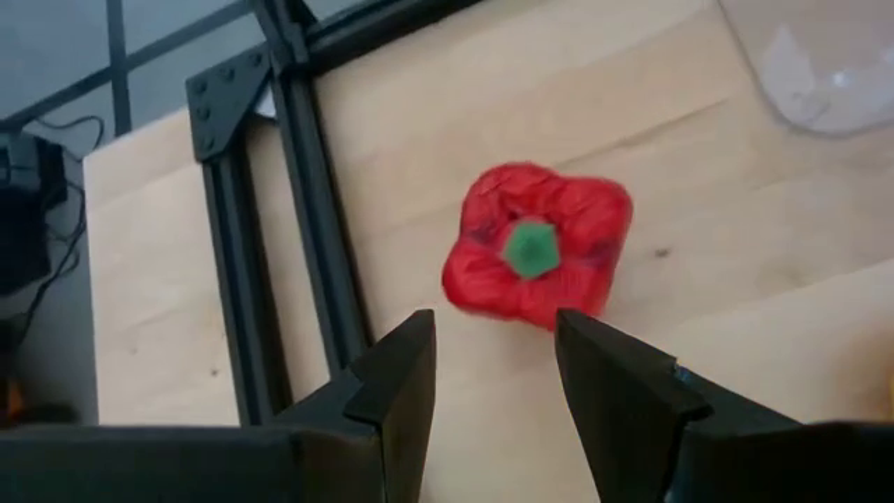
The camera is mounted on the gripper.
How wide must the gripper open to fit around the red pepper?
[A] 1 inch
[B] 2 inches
[B] 2 inches

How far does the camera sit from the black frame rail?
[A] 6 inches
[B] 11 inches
[B] 11 inches

